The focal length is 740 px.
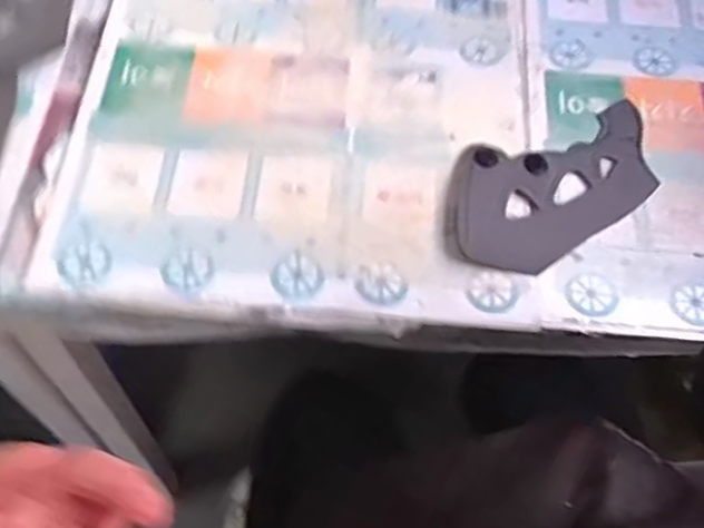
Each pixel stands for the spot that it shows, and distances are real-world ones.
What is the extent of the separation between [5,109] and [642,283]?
551mm

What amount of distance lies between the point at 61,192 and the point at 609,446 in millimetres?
551

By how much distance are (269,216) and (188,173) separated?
88 millimetres

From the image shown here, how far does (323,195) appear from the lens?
2.001 feet

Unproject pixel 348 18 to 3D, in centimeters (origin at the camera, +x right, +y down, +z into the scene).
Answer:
(-0.4, -25.0, 75.5)

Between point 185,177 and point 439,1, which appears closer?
point 185,177

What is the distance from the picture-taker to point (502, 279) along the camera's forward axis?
1.898 ft

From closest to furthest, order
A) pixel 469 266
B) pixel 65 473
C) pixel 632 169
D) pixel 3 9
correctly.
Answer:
1. pixel 65 473
2. pixel 469 266
3. pixel 632 169
4. pixel 3 9

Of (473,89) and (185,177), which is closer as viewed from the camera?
(185,177)

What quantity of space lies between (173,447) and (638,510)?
804mm

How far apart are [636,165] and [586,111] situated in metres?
0.075

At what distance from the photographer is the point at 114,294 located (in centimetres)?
55.2

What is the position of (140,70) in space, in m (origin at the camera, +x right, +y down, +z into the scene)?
(-0.193, -0.176, 0.676)

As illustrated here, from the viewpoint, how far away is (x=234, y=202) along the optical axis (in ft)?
1.996

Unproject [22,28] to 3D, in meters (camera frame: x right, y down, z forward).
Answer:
(-0.307, -0.220, 0.691)

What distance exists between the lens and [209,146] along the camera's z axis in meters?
0.633

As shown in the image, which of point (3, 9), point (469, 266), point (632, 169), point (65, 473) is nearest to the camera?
point (65, 473)

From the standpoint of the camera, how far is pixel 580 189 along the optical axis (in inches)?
24.76

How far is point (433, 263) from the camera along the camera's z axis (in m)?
0.584

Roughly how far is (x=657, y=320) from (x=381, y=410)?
308 mm

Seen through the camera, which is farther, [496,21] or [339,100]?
[496,21]

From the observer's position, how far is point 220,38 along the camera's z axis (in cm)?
70.3

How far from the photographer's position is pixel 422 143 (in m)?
0.652
